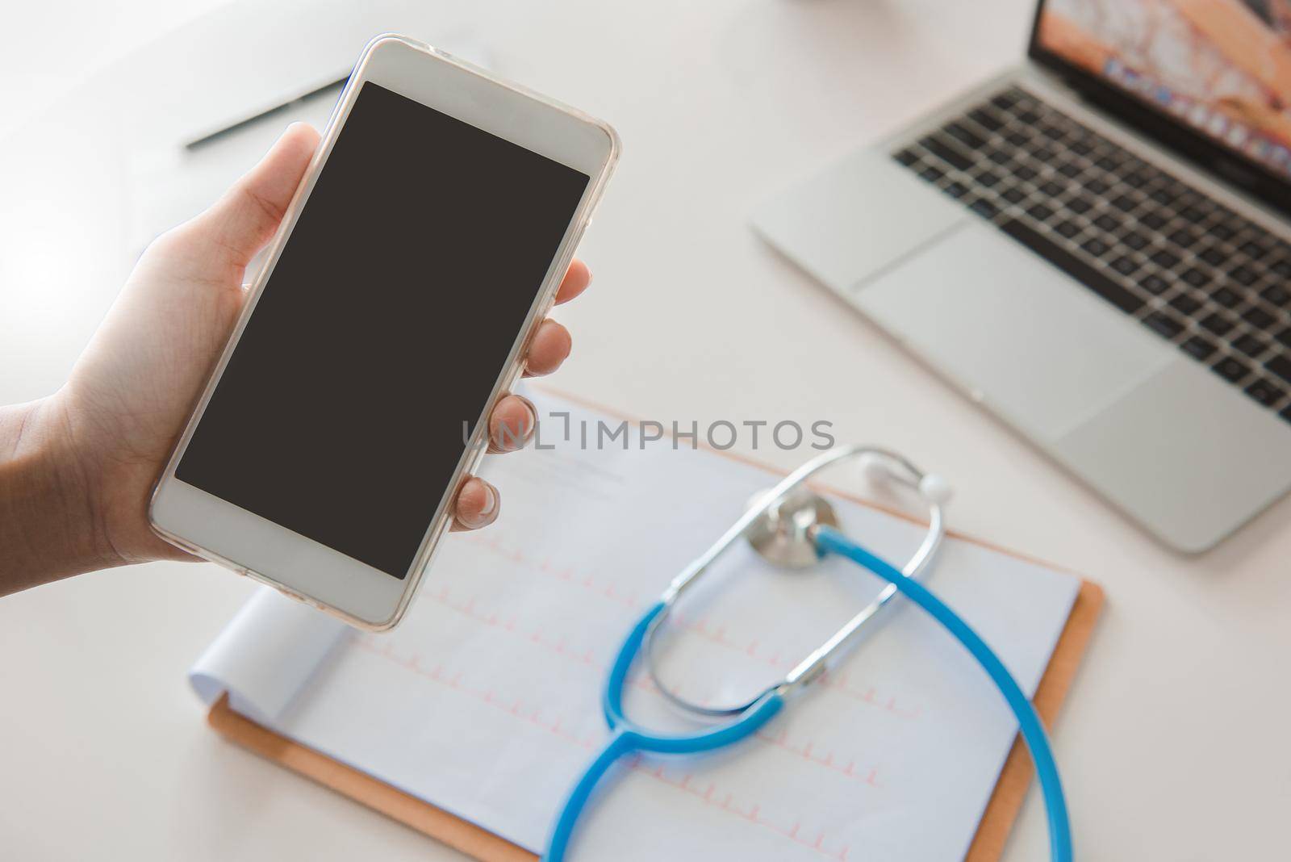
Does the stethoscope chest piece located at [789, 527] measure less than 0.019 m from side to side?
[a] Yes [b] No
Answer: b
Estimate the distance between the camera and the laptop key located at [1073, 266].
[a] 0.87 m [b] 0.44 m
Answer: a
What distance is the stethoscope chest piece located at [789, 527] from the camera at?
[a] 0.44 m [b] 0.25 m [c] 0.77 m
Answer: c
